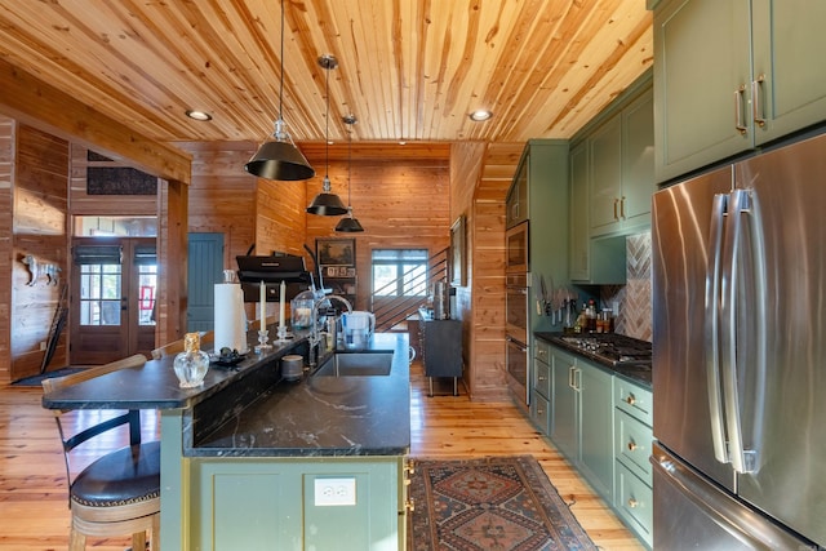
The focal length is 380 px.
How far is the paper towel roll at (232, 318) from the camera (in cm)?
167.5
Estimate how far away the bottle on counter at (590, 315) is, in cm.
342.6
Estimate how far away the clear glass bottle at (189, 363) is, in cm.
126.1
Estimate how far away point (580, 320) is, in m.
3.441
